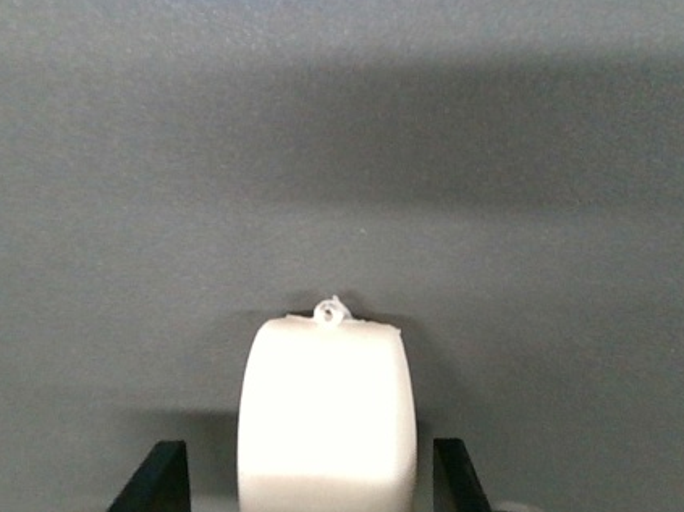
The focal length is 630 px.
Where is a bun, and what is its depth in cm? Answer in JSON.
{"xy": [325, 432], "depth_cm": 13.1}
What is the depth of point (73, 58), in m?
0.131
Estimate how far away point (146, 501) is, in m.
0.130
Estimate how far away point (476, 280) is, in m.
0.144
